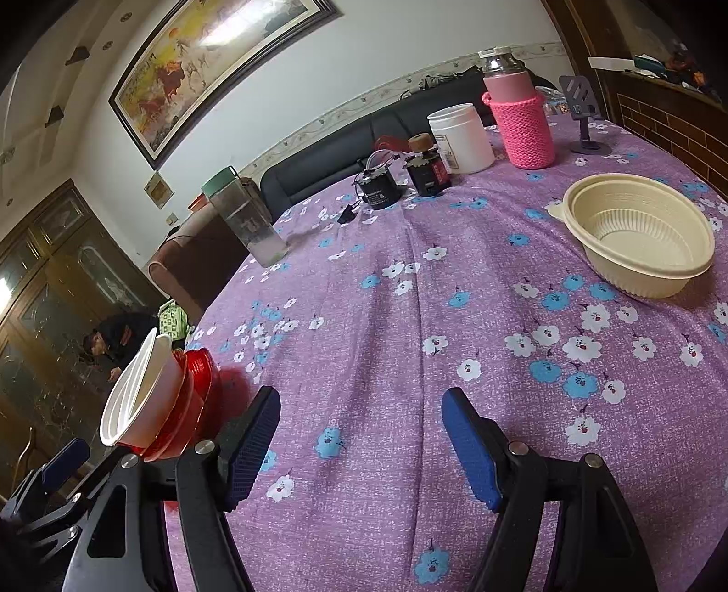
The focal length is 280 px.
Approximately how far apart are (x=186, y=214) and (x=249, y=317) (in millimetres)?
2365

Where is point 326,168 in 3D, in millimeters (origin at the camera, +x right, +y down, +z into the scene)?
(-210, -729, 1487)

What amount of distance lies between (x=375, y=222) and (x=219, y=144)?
1923 mm

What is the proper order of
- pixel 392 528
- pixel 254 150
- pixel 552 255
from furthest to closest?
pixel 254 150 → pixel 552 255 → pixel 392 528

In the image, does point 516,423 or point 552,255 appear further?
point 552,255

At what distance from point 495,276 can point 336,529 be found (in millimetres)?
230

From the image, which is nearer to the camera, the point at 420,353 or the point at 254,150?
the point at 420,353

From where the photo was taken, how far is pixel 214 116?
4.935 feet

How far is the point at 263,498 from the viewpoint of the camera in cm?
16.5

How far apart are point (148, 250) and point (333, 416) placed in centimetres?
335.9

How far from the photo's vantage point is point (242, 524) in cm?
15.1

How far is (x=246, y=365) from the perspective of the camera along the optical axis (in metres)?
0.314

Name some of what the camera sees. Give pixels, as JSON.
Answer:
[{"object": "cream bowl", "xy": [640, 233]}]

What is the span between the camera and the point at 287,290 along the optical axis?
1.321 feet

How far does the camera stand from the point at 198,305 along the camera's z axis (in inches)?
51.12

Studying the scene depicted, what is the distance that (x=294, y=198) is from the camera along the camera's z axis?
1.609m

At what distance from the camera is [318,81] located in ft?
4.383

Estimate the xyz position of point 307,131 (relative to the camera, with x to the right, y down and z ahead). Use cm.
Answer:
(-35.3, -106.5, 156.4)
